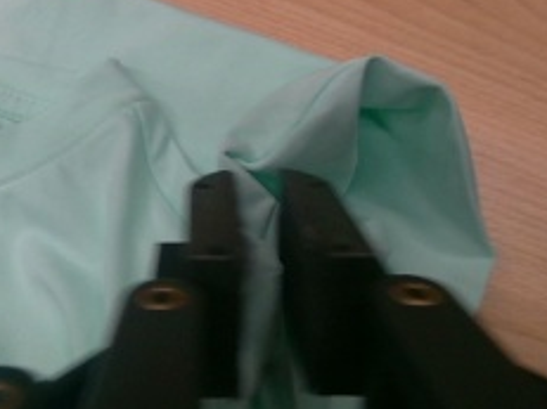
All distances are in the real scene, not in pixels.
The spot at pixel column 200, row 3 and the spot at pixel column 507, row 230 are 11 cm apart.
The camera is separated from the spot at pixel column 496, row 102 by 16 cm.
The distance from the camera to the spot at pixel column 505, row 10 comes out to 17 cm.
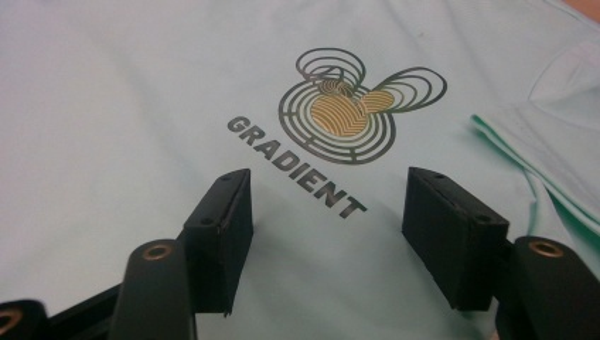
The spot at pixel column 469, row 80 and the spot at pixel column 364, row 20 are 7 cm apart.
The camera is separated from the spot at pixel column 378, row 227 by 10 cm.
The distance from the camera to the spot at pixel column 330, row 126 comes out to 13 cm.
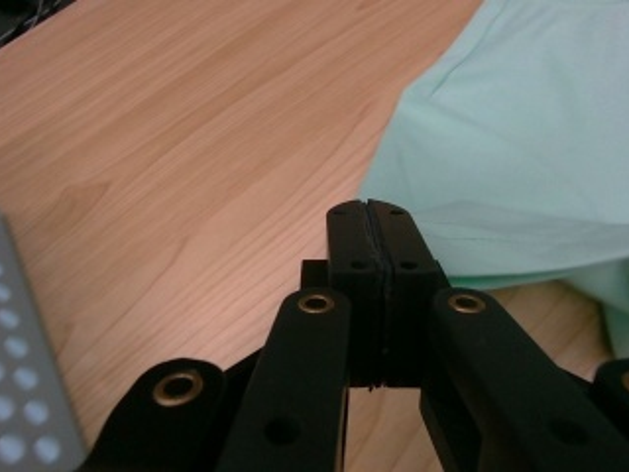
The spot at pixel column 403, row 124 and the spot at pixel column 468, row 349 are 16 cm apart.
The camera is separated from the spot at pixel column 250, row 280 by 19 cm.
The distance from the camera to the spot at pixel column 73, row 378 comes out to 19 cm.
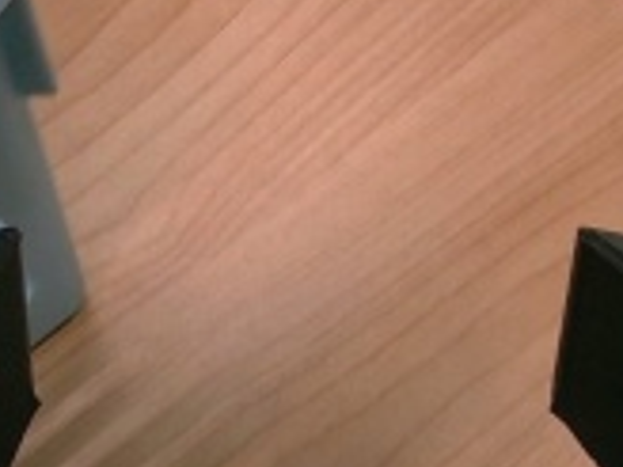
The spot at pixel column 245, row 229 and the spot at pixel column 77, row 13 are 7 cm apart.
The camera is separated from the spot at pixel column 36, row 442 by 14 cm.
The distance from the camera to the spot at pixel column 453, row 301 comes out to 15 cm.
